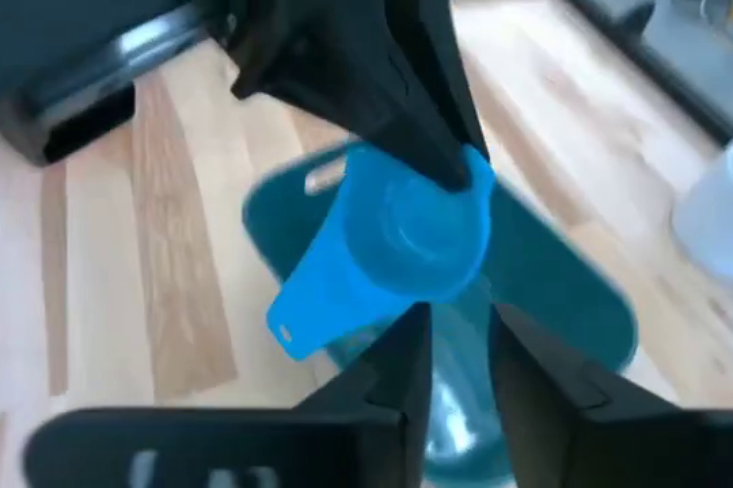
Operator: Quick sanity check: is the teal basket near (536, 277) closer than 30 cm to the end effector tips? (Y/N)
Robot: Y
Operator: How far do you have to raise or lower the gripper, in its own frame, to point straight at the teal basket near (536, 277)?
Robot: 6.3 cm down
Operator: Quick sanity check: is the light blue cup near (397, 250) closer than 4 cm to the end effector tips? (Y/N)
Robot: N
